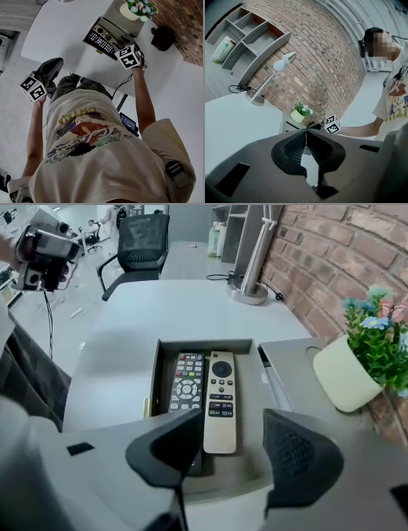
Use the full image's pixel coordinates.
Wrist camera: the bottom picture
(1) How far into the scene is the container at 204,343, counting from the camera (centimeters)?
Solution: 23.8 cm
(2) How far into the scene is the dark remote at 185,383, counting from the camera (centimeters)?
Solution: 20.8 cm
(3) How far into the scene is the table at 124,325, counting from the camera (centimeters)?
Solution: 30.0 cm
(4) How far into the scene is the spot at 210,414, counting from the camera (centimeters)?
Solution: 18.4 cm
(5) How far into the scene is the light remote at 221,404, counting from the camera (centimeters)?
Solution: 19.0 cm
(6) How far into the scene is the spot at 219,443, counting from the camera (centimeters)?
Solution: 16.6 cm
